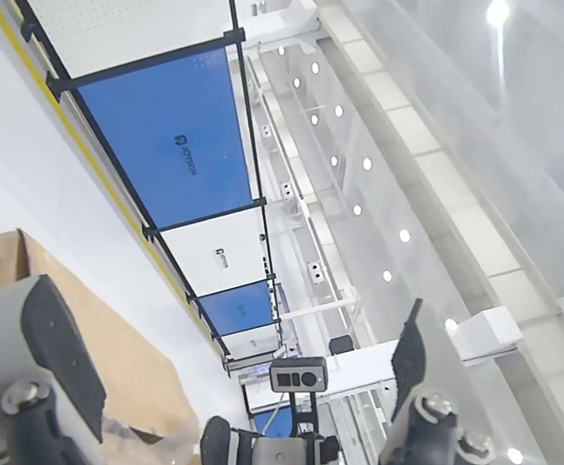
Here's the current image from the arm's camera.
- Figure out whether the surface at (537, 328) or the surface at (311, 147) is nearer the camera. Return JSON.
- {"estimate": "surface at (537, 328)"}
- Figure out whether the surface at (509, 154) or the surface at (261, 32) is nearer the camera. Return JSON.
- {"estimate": "surface at (509, 154)"}
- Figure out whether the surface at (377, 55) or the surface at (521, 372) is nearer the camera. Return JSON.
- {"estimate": "surface at (521, 372)"}
